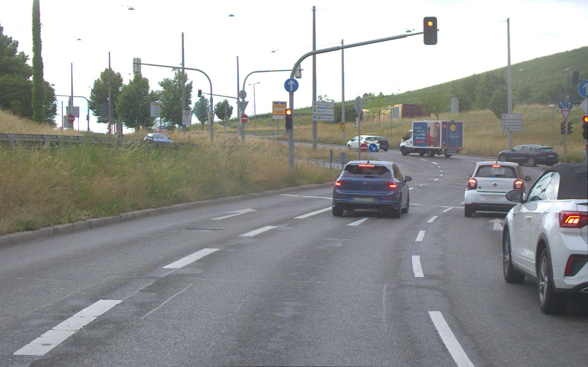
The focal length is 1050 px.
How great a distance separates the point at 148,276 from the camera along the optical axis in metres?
12.9

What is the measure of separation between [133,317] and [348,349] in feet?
7.62

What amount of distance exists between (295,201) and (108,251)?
16859 mm

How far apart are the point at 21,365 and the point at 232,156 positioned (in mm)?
29629

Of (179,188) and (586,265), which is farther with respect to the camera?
(179,188)

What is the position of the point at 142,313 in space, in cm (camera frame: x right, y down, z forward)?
(-146, 129, 1023)

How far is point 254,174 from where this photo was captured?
117ft

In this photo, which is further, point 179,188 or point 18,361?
point 179,188

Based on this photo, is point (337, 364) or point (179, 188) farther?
point (179, 188)

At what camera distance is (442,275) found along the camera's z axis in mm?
13786

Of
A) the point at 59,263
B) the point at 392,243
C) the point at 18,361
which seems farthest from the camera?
the point at 392,243

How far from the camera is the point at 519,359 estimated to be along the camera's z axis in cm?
810

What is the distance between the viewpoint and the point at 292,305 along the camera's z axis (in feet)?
35.3

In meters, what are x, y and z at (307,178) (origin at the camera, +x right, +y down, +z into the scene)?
(0.59, -0.04, 41.36)

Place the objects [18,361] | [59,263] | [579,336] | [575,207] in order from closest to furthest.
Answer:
1. [18,361]
2. [579,336]
3. [575,207]
4. [59,263]

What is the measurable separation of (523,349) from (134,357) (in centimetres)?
345

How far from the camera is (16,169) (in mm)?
19976

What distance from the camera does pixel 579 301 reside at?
31.9ft

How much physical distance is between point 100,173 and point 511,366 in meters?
18.5

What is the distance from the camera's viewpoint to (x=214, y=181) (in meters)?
31.6

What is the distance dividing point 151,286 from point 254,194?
21.9m

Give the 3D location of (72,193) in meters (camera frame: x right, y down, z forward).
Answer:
(-4.52, 0.28, 21.64)

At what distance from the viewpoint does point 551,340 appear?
29.9 feet
